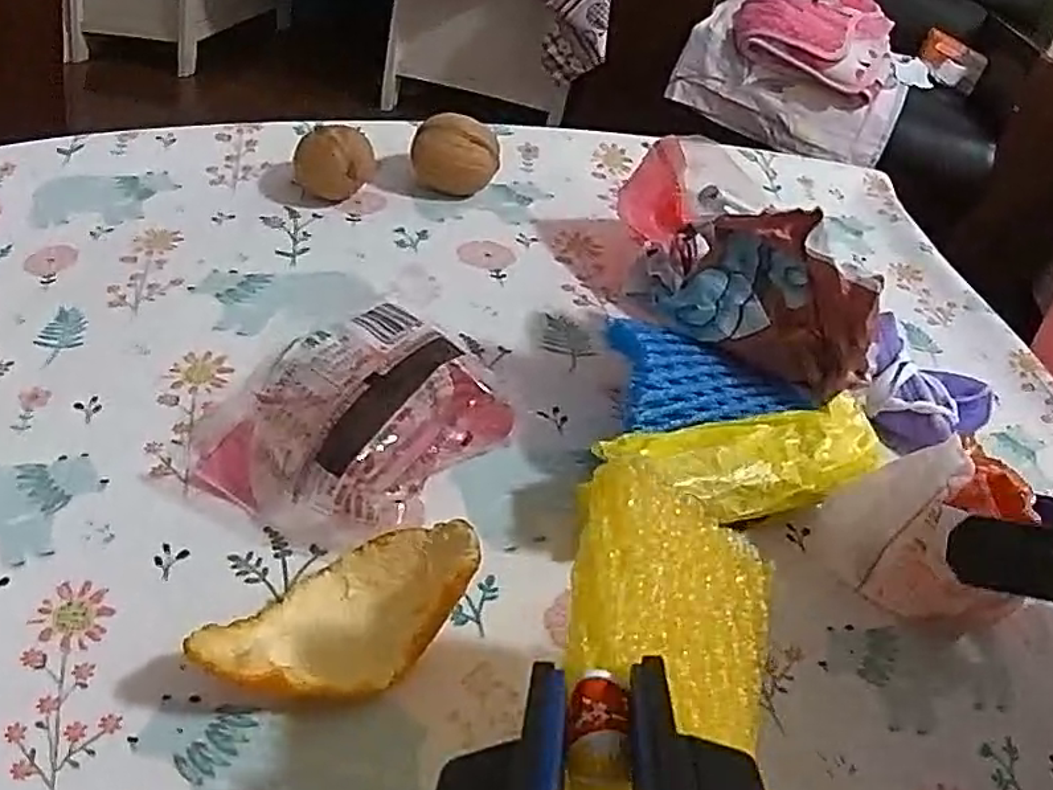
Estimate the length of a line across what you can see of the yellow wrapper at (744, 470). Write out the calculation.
Actual size ≈ 2.8 cm
Opposite edges: (735, 420), (753, 519)
Size in the image = √((753 − 735)² + (519 − 420)²) = 101 px
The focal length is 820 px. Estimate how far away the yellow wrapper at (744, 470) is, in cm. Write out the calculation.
Depth = focal length × actual size / size in the image = 820 × 2.8 / 101 = 22.7 cm
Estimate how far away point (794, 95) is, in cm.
119.6
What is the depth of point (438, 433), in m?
0.205
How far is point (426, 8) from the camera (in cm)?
133.6
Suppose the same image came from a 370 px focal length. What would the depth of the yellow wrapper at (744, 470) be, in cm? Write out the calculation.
Depth = focal length × actual size / size in the image = 370 × 2.8 / 101 = 10.3 cm
